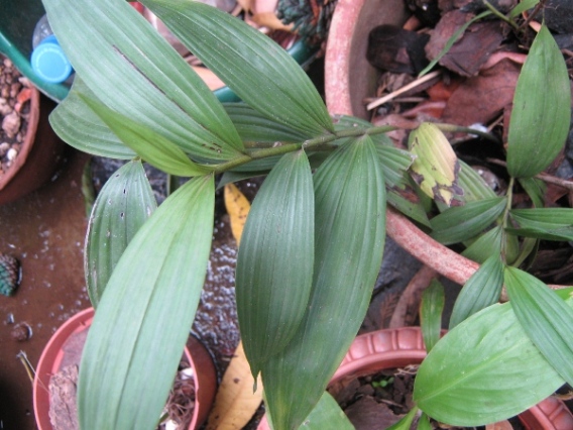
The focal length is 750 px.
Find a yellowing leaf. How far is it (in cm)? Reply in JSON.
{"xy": [434, 164], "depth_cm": 42.3}
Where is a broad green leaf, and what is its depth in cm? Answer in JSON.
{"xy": [276, 259], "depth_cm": 35.3}
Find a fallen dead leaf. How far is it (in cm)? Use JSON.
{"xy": [483, 95], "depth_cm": 47.5}
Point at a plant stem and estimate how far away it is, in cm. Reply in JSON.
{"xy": [300, 145], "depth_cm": 37.4}
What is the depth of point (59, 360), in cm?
53.0
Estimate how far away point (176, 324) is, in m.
0.302
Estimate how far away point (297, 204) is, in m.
0.357
